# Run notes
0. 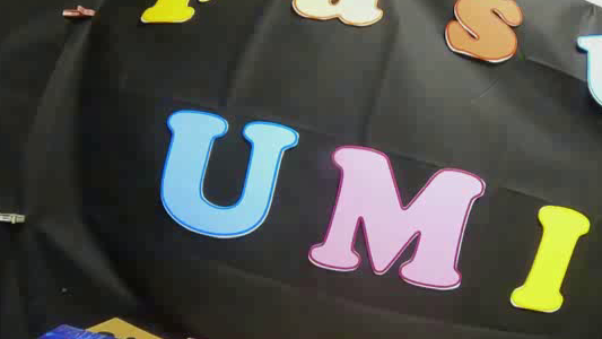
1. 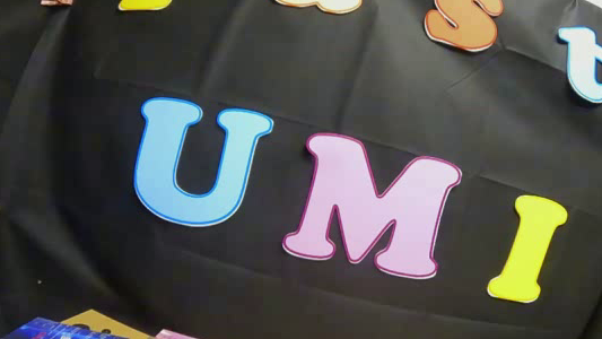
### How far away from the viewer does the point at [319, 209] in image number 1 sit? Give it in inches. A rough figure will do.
32

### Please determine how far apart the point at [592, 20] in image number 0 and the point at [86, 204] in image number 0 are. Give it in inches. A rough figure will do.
63

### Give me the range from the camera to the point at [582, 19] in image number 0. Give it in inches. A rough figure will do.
29

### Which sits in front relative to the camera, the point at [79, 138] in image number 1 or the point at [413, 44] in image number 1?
point at [413, 44] in image number 1

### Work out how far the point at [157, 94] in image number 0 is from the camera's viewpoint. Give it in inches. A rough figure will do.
39

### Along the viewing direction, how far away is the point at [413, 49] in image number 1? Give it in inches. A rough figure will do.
32

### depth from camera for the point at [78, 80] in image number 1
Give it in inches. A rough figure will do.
38

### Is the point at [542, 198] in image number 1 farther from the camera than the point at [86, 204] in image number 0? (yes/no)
no

